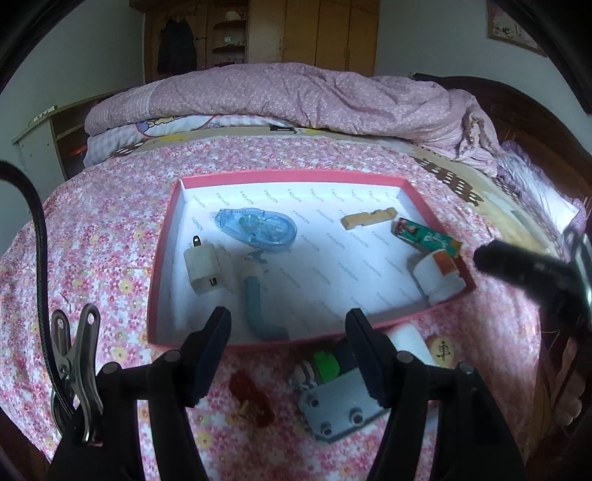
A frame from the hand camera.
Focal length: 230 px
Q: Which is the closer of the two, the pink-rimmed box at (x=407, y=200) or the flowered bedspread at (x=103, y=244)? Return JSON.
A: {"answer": "flowered bedspread"}
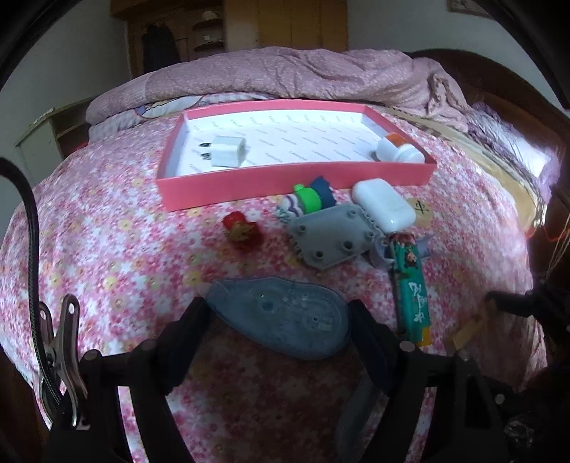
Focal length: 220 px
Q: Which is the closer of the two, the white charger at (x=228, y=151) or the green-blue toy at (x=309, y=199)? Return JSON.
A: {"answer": "green-blue toy"}
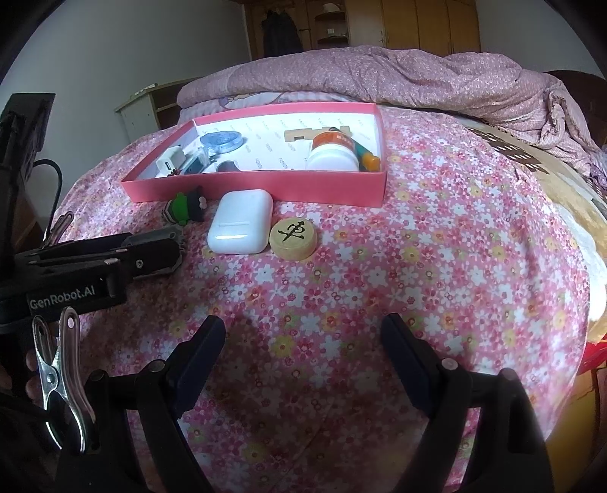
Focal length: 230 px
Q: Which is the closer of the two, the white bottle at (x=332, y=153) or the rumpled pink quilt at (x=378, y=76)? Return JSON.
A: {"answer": "white bottle"}
